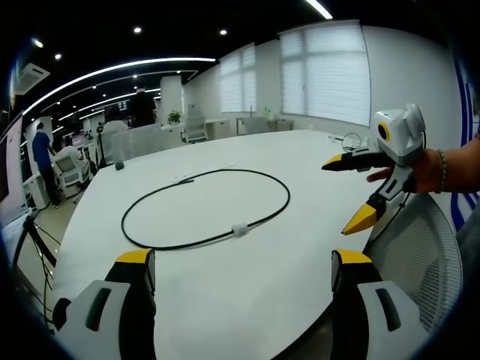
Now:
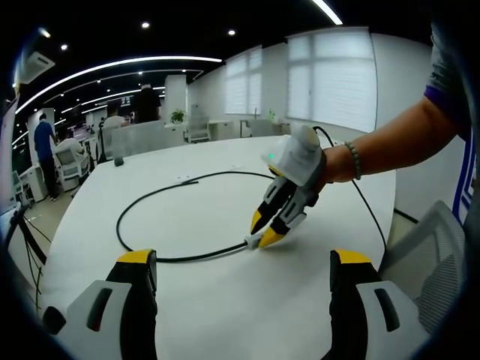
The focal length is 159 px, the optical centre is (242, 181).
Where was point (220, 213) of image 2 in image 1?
[213, 207]
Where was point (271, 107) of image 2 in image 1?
[266, 104]
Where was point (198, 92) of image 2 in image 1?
[193, 92]
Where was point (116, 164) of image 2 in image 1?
[117, 168]
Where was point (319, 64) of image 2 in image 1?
[311, 59]
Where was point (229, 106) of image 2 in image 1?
[225, 104]
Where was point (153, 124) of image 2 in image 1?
[150, 127]
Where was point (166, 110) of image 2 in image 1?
[162, 112]
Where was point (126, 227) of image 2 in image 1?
[130, 225]
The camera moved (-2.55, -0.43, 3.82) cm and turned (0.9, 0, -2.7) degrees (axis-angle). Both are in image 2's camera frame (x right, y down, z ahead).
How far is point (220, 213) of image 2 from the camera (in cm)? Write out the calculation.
In image 1: (213, 207)
Lens distortion: small
Without the rotation = (213, 207) rotated by (-0.9, 0, 2.7) degrees = (212, 208)
Disparity in x = 212 − 220 = -8 px, too small to triangulate
Depth ≈ 36.9 cm
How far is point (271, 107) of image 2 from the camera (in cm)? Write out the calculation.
In image 1: (266, 104)
Lens distortion: too large to triangulate
Depth ≈ 312.7 cm
